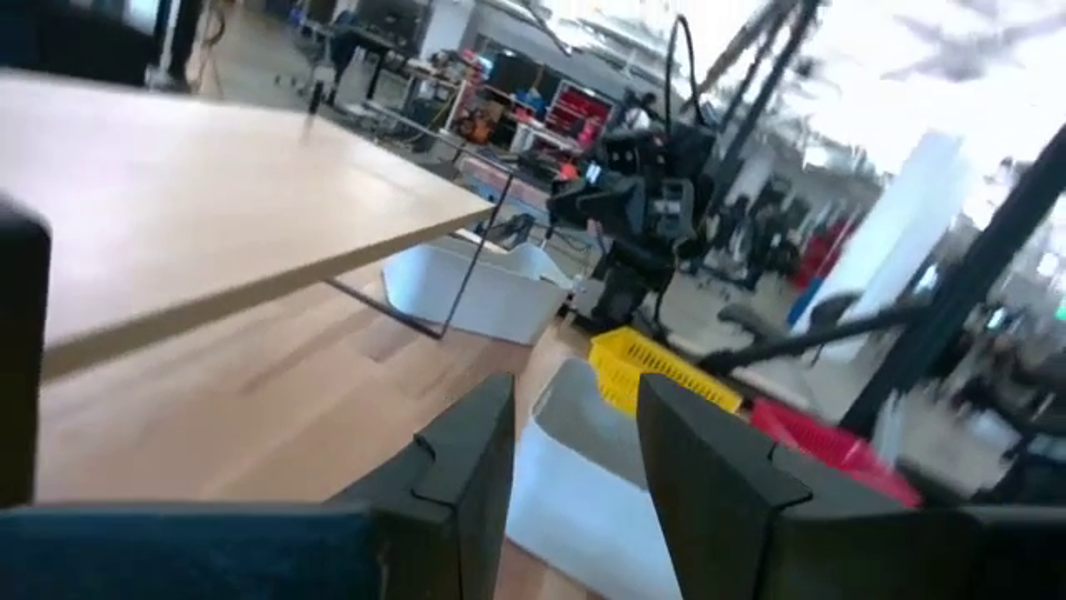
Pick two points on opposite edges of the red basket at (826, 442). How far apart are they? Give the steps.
Real size ≈ 19.3 cm
Edges: (755, 406), (912, 487)
Size in pixels = sqrt((912 - 755)^2 + (487 - 406)^2) = 177 px
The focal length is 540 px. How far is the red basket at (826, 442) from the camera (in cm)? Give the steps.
Depth = focal length * real size / size in pixels = 540 * 19.3 / 177 = 58.9 cm
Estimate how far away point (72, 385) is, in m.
0.301
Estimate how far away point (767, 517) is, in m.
0.060
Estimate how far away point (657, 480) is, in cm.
9.3
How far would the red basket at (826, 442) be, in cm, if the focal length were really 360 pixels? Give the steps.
Depth = focal length * real size / size in pixels = 360 * 19.3 / 177 = 39.3 cm
